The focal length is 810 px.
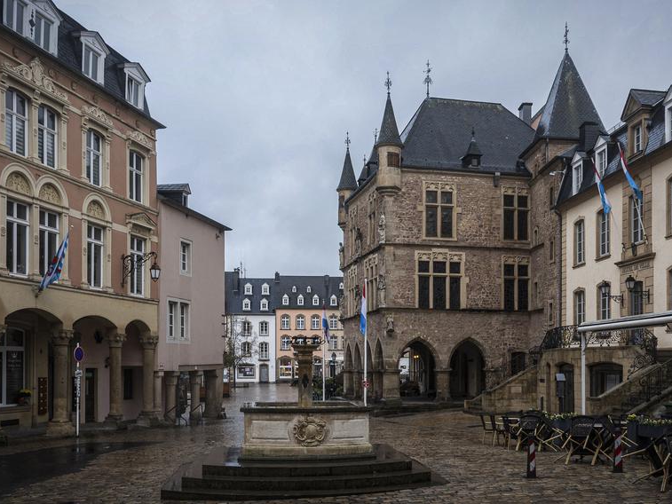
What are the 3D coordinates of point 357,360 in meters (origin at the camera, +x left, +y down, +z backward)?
(-1.27, 6.44, -48.20)

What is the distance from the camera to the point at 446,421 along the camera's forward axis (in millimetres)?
30450

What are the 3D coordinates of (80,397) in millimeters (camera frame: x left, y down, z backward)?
(8938, 5109, -28724)

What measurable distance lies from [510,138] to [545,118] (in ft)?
13.8

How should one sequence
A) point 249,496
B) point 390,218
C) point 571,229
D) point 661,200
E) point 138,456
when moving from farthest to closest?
point 390,218, point 571,229, point 661,200, point 138,456, point 249,496

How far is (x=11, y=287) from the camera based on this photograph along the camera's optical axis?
22722 millimetres

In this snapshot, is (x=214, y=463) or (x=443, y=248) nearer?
(x=214, y=463)

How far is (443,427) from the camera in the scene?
1097 inches

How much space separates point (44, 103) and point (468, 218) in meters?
23.1

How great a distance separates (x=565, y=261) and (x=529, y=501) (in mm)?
23926

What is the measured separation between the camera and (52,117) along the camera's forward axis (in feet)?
84.1

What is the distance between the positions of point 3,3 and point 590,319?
23.2 m

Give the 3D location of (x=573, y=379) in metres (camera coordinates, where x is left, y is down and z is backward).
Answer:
(-8.66, 4.66, -29.55)

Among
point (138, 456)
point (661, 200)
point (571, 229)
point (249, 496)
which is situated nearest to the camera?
point (249, 496)

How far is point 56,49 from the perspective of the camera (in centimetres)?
2540

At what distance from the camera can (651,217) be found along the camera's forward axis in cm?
2679

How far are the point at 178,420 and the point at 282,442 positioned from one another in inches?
744

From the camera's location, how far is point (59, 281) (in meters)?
25.3

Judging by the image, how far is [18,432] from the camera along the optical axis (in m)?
24.3

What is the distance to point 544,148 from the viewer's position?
39.5 meters

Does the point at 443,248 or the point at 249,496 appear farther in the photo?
the point at 443,248

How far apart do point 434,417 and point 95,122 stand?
57.3 ft

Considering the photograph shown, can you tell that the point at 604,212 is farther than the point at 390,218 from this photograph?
No
